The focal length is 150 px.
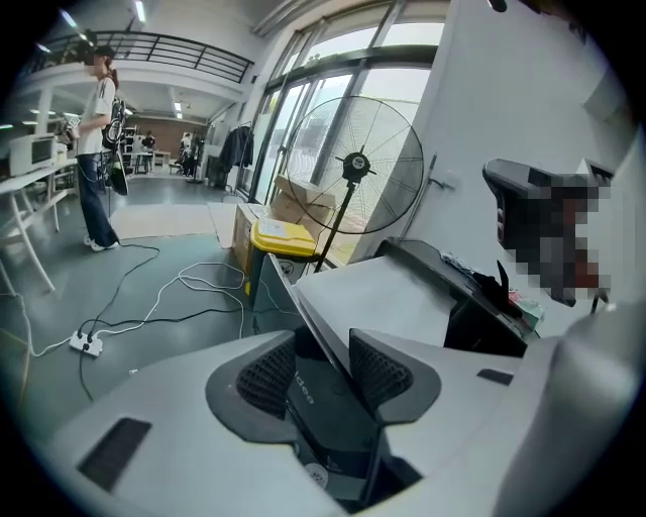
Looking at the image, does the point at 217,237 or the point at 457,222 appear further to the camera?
the point at 217,237

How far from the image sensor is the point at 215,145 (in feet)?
9.941

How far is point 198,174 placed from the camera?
10.946 feet

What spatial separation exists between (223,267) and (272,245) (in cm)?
82.4

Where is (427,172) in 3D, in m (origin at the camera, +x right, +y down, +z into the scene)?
(0.652, -0.508, 0.762)

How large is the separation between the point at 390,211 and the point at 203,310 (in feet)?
4.743

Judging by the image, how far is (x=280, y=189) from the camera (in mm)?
1449

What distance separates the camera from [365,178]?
94.7 centimetres

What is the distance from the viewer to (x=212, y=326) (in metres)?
0.806

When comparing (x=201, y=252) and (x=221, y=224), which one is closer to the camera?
(x=201, y=252)

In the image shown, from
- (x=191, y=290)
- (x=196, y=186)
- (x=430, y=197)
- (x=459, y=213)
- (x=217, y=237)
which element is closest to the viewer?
(x=459, y=213)

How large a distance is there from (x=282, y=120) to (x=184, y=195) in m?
2.427

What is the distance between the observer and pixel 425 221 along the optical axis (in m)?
0.849

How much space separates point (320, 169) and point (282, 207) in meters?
0.757

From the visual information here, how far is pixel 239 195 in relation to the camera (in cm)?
334.9

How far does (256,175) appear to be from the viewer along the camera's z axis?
2.795m

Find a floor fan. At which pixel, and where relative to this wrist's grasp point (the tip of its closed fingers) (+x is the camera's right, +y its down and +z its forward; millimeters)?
(353,167), offset (176, -554, 683)

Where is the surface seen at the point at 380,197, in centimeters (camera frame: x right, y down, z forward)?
(41.4, -40.6, 100.4)
